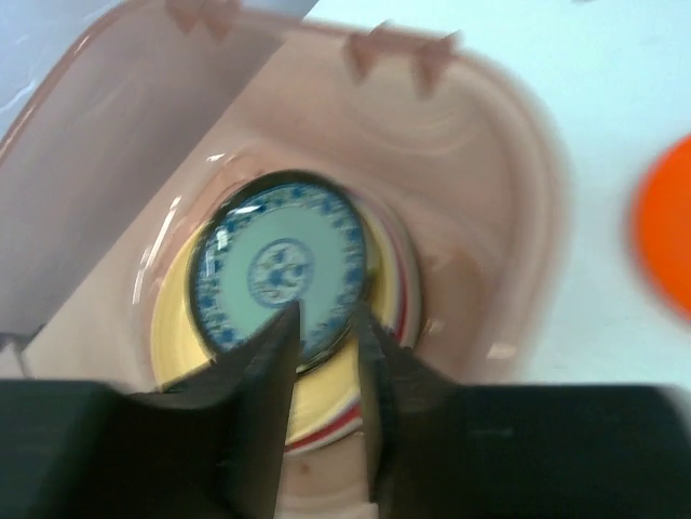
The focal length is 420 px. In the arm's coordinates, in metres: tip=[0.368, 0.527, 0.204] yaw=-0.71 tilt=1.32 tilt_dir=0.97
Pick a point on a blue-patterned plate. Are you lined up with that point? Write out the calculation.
Blue-patterned plate: pixel (283, 265)
Going straight down, the gripper lands at: (438, 380)
Offset right in the picture: about -0.093 m
Offset up in the picture: about 0.079 m
Picture right, in the arm's axes = (cos(yaw), sin(yaw)) = (cos(-0.71), sin(-0.71)) = (0.758, -0.652)
Picture up, in the arm's axes = (-sin(yaw), cos(yaw)) = (0.652, 0.758)
Move = offset right * picture right + offset up * picture up = -0.093 * (0.758, -0.652) + 0.079 * (0.652, 0.758) = (-0.019, 0.121) m
New position = tip + move = (0.368, 0.527) + (-0.019, 0.121) = (0.349, 0.648) m
Length of the move = sqrt((-0.019)^2 + 0.121^2) = 0.122 m
Lined up (within 0.02 m)? 0.122 >= 0.02, so no
